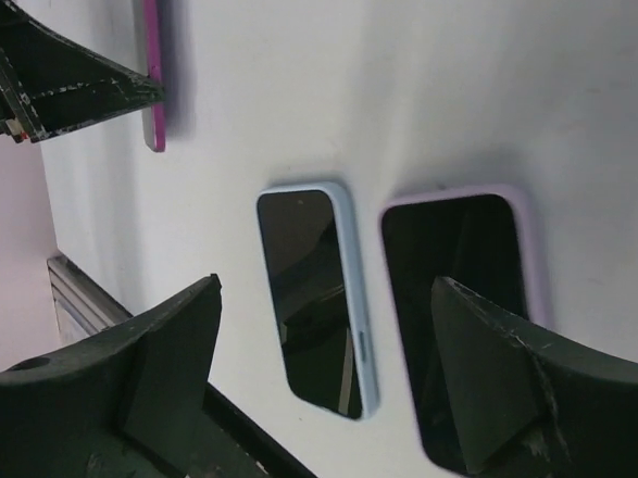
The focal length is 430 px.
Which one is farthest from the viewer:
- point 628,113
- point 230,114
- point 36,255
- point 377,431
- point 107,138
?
point 36,255

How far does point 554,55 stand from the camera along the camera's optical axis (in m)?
0.15

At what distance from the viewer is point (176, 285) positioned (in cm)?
40.9

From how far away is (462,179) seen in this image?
0.628ft

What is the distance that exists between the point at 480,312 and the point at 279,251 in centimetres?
18.1

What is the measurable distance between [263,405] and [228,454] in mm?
100

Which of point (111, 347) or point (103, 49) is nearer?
point (111, 347)

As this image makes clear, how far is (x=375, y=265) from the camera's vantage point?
0.777 ft

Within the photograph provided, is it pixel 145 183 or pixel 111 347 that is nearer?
pixel 111 347

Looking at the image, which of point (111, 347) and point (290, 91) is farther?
point (290, 91)

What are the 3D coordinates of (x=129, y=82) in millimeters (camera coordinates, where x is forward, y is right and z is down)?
(283, -126, -104)

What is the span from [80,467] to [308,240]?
0.19 metres

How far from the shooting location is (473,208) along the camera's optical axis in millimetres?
180

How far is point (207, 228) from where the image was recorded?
348 mm

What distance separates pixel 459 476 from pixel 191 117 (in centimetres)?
29.6

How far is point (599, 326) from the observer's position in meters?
0.17

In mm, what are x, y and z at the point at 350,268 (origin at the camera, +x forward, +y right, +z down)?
(240, 18, 17)

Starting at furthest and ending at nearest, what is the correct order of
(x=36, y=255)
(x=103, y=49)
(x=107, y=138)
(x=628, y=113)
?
(x=36, y=255) → (x=107, y=138) → (x=103, y=49) → (x=628, y=113)

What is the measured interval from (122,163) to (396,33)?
1.076ft

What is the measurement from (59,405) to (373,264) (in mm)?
189

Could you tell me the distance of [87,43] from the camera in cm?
41.7

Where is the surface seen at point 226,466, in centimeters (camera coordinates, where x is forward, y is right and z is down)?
(42.3, -9.2, 22.7)

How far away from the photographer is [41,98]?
0.26 m
